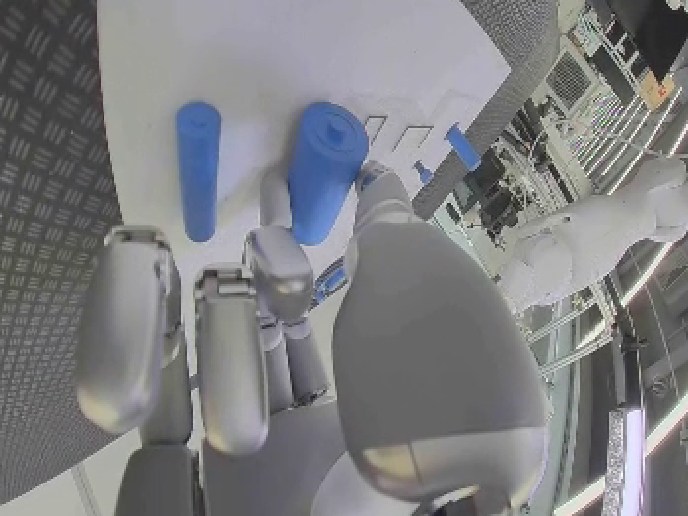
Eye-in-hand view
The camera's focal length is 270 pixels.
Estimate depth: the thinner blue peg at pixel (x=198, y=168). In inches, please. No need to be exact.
3 in or so.

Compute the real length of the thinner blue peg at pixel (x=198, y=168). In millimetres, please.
Maybe 46 mm.

